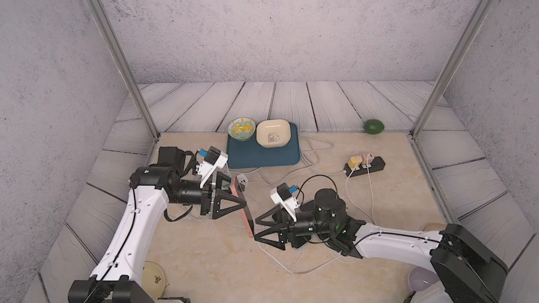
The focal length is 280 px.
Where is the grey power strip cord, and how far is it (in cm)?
(330, 145), 118.7 cm
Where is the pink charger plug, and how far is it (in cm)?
(369, 157), 104.9 cm
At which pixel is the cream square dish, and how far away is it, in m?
(269, 133), 1.193 m
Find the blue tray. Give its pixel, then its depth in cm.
(249, 153), 114.1 cm
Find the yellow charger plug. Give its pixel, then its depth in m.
(354, 162), 1.048 m
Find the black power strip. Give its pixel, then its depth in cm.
(377, 163), 109.0 cm
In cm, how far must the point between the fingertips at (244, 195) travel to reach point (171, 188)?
17.6
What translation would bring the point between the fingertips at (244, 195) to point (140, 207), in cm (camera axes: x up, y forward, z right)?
0.4, -17.4, -16.9
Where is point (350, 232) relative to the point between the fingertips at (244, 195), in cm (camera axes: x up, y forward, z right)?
-8.2, -3.3, 24.7
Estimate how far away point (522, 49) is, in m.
0.738
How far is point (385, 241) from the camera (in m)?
0.557
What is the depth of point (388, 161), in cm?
112.0
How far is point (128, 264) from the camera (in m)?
0.423
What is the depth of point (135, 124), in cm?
111.2
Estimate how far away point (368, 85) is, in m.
1.091
